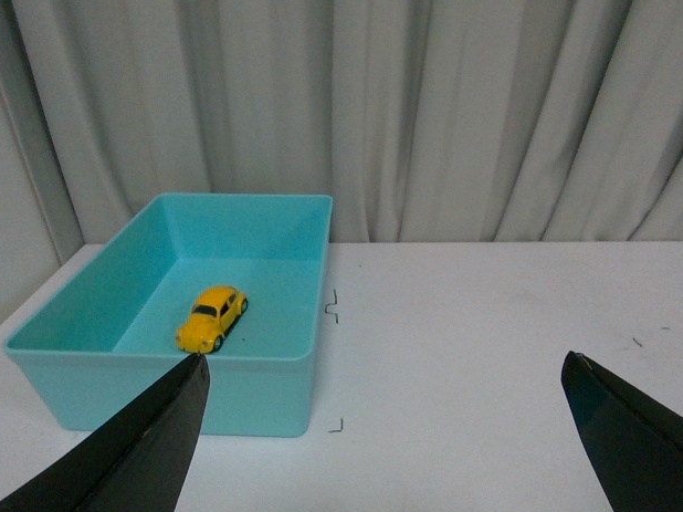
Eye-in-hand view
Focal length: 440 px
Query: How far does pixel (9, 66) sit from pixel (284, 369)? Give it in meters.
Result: about 0.507 m
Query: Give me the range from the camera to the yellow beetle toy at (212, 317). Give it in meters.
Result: about 0.447 m
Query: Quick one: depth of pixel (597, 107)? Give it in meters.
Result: about 0.550 m
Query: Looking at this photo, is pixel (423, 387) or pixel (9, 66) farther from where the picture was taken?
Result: pixel (9, 66)
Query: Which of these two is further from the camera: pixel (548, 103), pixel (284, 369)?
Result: pixel (548, 103)
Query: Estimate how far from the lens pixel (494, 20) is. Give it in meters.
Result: about 0.508 m
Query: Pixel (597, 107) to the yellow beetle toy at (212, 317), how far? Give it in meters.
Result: about 0.523 m
